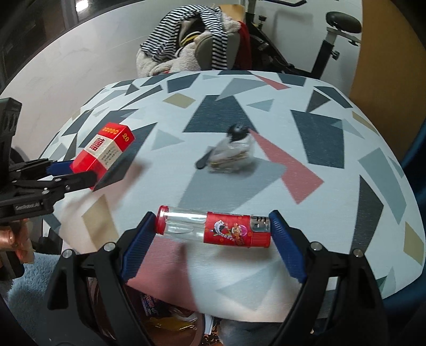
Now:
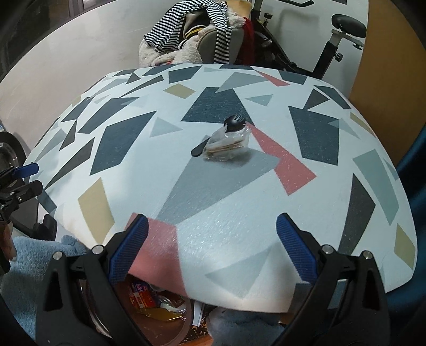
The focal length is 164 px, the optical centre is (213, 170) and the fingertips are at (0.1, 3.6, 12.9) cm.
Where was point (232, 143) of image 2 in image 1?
[237, 153]
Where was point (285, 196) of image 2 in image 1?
[294, 205]
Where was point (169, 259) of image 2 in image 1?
[178, 276]
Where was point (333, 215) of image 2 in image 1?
[342, 221]
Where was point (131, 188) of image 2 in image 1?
[136, 204]
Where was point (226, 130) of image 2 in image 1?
[231, 140]
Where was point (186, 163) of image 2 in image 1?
[190, 176]
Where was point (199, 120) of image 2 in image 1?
[201, 130]
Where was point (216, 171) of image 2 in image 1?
[222, 183]
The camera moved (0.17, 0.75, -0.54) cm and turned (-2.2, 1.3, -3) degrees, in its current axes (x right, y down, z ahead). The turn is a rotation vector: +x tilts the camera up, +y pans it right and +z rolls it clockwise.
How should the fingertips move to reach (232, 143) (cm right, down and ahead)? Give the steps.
In image 1: (237, 153)
Lens distortion: small
Corrected for the turn = (237, 153) rotated by (2.2, -1.3, 3) degrees = (234, 148)
Disparity in y = 148 - 143 = 5 px, too small to triangulate
Depth by eye ~ 18.6 cm
Right of the camera ~ 2.3 cm
Down from the camera ~ -3.2 cm
From the fingertips = (right, down, depth) - fingertips = (2.3, -3.2, 18.6) - (0.1, 3.6, 12.9) = (2.2, -6.8, 5.7) cm
Between the fingers? no
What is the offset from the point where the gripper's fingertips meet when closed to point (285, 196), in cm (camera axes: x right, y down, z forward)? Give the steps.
In image 1: (294, 205)
Lens distortion: too large to triangulate
Depth by eye ~ 16.6 cm
Right of the camera ~ 7.9 cm
Down from the camera ~ 2.8 cm
From the fingertips = (right, down, depth) - fingertips = (7.9, 2.8, 16.6) - (0.1, 3.6, 12.9) = (7.8, -0.8, 3.7) cm
Between the fingers? no
